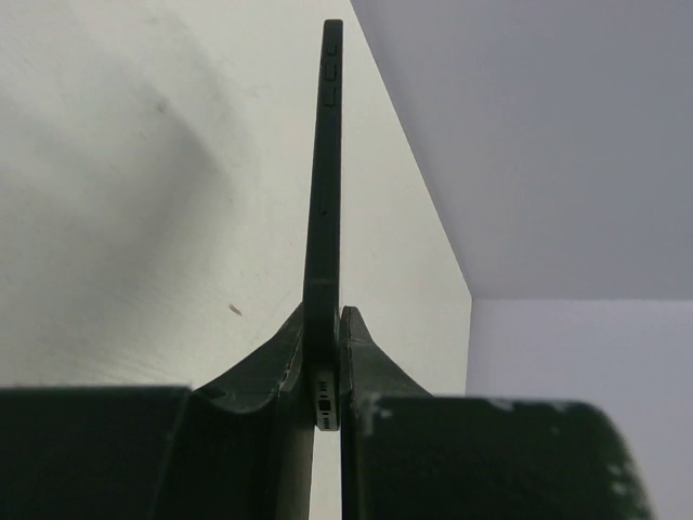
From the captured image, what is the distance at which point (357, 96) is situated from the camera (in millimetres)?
445

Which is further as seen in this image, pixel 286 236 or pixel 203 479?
pixel 286 236

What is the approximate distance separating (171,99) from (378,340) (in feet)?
1.058

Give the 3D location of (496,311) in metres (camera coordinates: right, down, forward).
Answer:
(0.348, 0.106, 0.971)

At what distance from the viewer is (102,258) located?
0.190 m

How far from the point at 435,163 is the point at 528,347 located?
0.493 meters

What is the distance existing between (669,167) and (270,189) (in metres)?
0.549

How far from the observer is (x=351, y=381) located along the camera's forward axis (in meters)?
0.083

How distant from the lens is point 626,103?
1.610 ft

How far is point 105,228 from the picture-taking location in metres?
0.192

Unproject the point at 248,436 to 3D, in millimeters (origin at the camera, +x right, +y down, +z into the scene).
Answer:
(-12, 22, 54)

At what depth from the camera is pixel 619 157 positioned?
558mm

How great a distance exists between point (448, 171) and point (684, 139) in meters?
0.291

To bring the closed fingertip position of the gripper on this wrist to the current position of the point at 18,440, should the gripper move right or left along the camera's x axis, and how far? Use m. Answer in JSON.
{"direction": "left", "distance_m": 0.020}

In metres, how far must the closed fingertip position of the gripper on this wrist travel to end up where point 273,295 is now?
0.158

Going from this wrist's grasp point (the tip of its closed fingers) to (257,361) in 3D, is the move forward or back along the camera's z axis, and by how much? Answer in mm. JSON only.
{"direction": "back", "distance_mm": 56}

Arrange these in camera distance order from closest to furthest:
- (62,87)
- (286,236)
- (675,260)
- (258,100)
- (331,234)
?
(331,234) → (62,87) → (258,100) → (286,236) → (675,260)

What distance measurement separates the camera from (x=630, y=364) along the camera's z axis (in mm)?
811

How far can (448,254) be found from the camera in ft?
2.517

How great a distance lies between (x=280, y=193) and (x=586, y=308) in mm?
820

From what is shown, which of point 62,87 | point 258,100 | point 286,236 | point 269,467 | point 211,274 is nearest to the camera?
point 269,467

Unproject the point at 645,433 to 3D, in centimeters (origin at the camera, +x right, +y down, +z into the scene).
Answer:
(53.9, 30.2, 75.1)

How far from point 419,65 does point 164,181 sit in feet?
1.275

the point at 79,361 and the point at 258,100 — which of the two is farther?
the point at 258,100

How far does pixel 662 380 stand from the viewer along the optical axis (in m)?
0.779

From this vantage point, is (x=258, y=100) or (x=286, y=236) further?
(x=286, y=236)

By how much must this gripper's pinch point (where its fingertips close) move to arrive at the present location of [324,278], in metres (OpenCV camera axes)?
(0.000, -0.014, -0.044)
